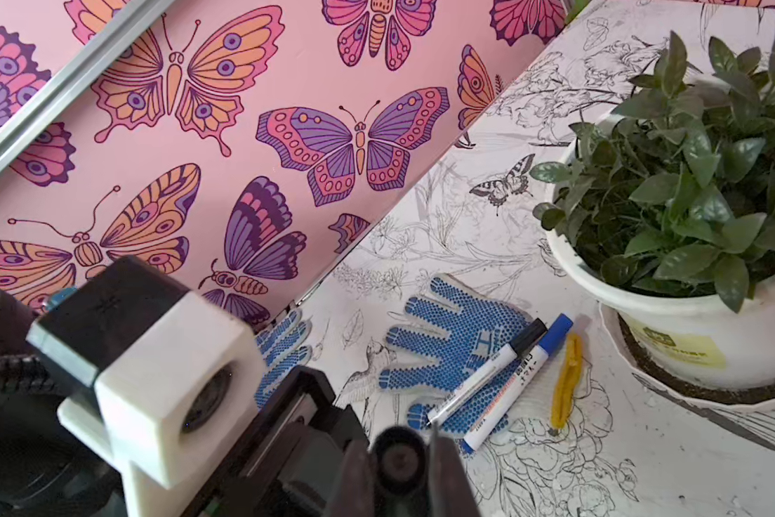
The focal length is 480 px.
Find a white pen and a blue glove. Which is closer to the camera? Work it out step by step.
White pen: pixel (532, 334), depth ≈ 41.7 cm
Blue glove: pixel (462, 324), depth ≈ 49.1 cm
Compare the depths: 41.7 < 49.1
Answer: white pen
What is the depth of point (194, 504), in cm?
15.6
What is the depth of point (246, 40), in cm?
61.2
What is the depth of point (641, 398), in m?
0.358
